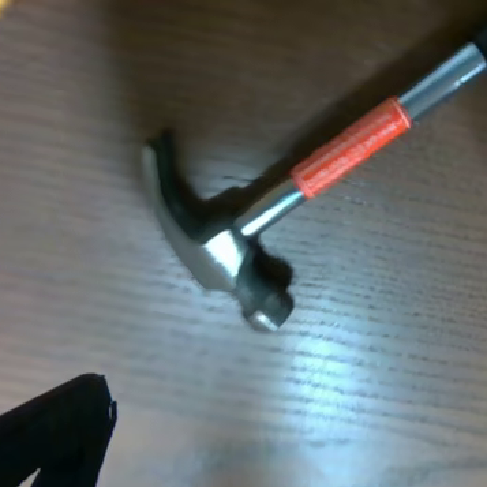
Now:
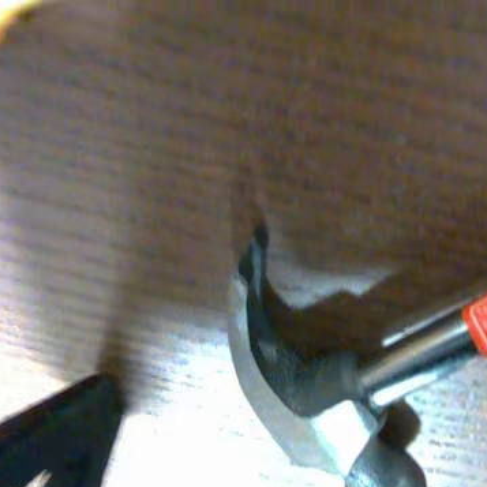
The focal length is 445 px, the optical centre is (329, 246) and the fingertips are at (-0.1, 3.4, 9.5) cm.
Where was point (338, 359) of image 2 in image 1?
[221, 211]
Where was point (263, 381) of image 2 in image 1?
[173, 223]
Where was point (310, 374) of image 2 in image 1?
[204, 223]
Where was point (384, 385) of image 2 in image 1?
[248, 222]
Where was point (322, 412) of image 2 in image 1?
[211, 239]
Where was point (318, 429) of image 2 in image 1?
[210, 252]
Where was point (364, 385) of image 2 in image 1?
[236, 223]
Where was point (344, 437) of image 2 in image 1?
[227, 257]
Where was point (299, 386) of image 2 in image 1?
[198, 231]
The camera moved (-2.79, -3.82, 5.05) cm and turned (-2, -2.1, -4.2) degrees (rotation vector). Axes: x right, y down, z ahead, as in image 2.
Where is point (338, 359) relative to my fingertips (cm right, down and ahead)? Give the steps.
In image 1: (221, 211)
Lens distortion: small
Without the rotation = (221, 211) rotated by (2, 2.1, 4.2) degrees = (241, 188)
Disparity in y = 188 - 359 = -171 px
Pixels from centre = 188 - 246 = -58 px
Depth = (focal length * move down - pixels from centre * move ahead) / disparity = (445 * (-3.82) - (-58) * 5.05) / (-171) = (-1699.9 - (-292.9)) / (-171) = -1407 / (-171) = 8.2 cm
Right of the camera = (x - centre x) * depth / focal length = (338 - 329) * 8.2 / 445 = 0.2 cm
Down from the camera = (y - centre y) * depth / focal length = (359 - 246) * 8.2 / 445 = 2.1 cm
Offset = (right, down, depth) - fingertips = (0.2, 2.1, 8.2) - (-0.1, 3.4, 9.5) = (0.3, -1.3, -1.3) cm
Between the fingers? maybe
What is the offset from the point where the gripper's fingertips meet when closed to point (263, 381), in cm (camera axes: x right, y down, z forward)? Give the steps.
In image 1: (173, 223)
Lens distortion: small
Without the rotation = (173, 223) rotated by (2, 2.1, 4.2) degrees = (193, 197)
Disparity in y = 197 - 381 = -184 px
Pixels from centre = 197 - 246 = -49 px
Depth = (focal length * move down - pixels from centre * move ahead) / disparity = (445 * (-3.82) - (-49) * 5.05) / (-184) = (-1699.9 - (-247.45)) / (-184) = -1452.45 / (-184) = 7.9 cm
Right of the camera = (x - centre x) * depth / focal length = (263 - 329) * 7.9 / 445 = -1.2 cm
Down from the camera = (y - centre y) * depth / focal length = (381 - 246) * 7.9 / 445 = 2.4 cm
Offset = (right, down, depth) - fingertips = (-1.2, 2.4, 7.9) - (-0.1, 3.4, 9.5) = (-1.1, -1.0, -1.6) cm
Between the fingers? maybe
